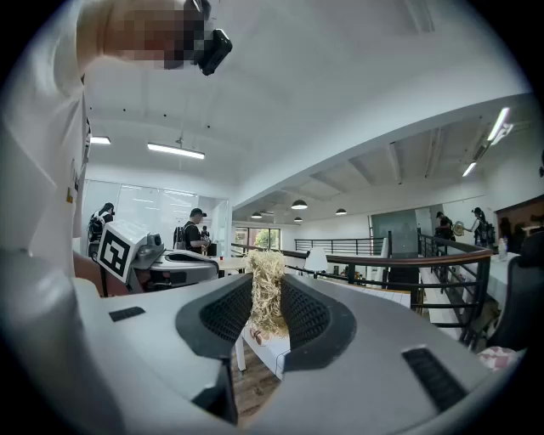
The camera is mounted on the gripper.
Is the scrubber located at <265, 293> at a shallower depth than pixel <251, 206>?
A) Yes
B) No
A
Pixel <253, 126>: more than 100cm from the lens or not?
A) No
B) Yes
B
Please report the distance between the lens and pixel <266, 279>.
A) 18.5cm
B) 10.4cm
B
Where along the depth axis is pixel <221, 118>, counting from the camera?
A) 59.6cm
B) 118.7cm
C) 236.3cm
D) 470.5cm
C
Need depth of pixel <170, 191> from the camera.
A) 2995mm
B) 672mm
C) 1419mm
A
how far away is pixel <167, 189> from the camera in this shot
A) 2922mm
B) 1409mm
A
